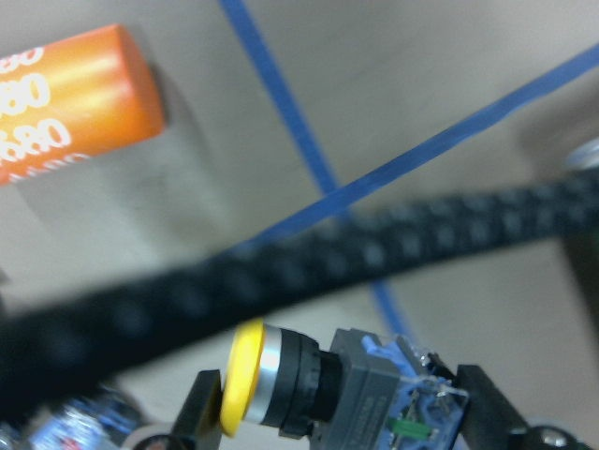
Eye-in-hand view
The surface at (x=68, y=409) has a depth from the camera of 20.4 centimeters.
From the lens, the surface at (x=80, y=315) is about 17.8 centimeters away.
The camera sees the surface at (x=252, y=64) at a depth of 20.7 centimeters.
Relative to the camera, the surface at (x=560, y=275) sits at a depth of 23.7 centimeters.
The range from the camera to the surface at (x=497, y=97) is 22.1 centimeters.
